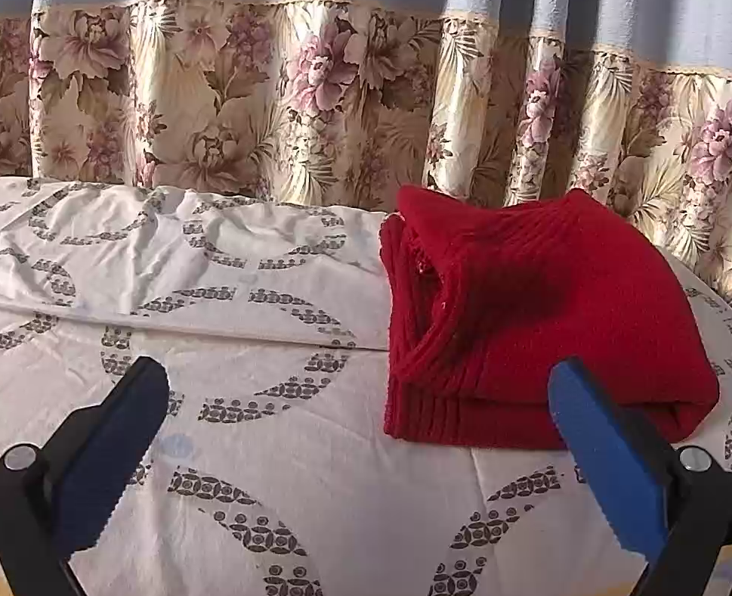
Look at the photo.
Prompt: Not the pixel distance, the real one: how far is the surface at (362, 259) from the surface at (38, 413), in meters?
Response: roughly 0.301m

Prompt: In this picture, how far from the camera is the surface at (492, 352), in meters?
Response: roughly 0.220m

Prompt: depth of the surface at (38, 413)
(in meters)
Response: roughly 0.211m

